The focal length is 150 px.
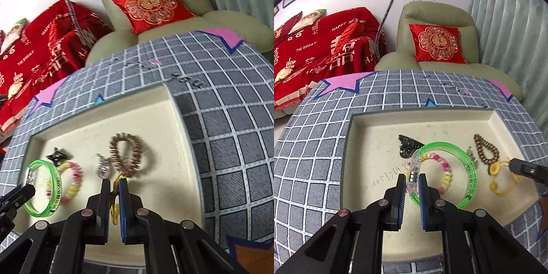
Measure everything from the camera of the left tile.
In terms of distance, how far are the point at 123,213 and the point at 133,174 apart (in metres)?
0.101

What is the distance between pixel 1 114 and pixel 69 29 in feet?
3.887

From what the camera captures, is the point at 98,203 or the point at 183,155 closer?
the point at 98,203

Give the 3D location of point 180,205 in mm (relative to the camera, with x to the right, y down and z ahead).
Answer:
(47, 69, 139)

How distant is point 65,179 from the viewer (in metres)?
0.204

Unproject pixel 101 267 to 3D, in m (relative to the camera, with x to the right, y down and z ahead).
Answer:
(-0.035, 0.154, 0.121)

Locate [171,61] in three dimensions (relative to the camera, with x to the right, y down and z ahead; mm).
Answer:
(77, -156, 273)

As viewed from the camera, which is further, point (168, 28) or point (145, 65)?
point (168, 28)

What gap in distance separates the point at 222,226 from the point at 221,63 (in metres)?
0.268

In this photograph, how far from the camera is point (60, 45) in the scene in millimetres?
645

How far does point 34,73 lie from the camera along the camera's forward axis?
4.076ft

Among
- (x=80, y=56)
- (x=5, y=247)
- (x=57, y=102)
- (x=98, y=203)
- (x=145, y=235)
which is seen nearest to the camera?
(x=145, y=235)

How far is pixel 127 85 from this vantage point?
27.5cm

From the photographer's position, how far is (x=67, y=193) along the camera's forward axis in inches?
7.29

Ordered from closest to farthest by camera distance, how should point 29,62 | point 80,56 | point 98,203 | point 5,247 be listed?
point 98,203 → point 5,247 → point 80,56 → point 29,62

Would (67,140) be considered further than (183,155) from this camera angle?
Yes

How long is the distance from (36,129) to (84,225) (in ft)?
1.232

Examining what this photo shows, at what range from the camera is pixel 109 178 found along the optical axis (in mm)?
180

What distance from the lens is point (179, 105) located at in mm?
207

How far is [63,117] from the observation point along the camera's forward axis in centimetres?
30.5

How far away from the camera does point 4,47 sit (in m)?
0.940

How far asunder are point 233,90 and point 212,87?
3.6 cm

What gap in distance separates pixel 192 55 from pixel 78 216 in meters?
0.330
